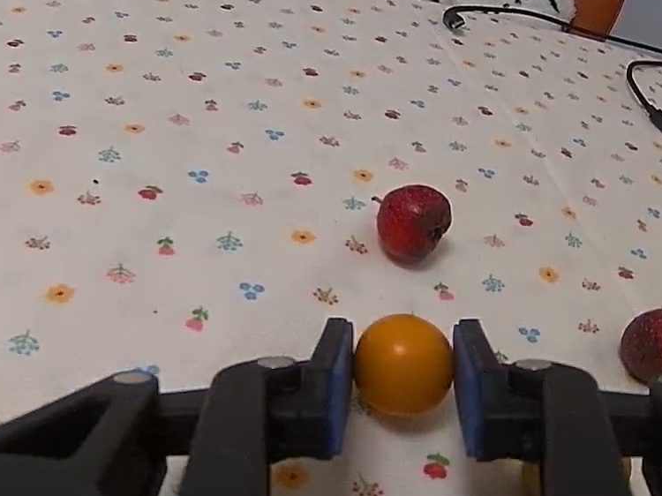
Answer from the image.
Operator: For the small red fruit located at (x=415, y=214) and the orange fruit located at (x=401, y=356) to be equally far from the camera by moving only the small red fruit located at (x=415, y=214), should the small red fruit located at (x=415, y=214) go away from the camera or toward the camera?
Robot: Toward the camera
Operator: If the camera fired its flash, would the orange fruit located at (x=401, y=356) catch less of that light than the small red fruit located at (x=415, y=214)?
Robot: No
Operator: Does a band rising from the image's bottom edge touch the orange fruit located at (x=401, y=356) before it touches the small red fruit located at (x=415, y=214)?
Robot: Yes
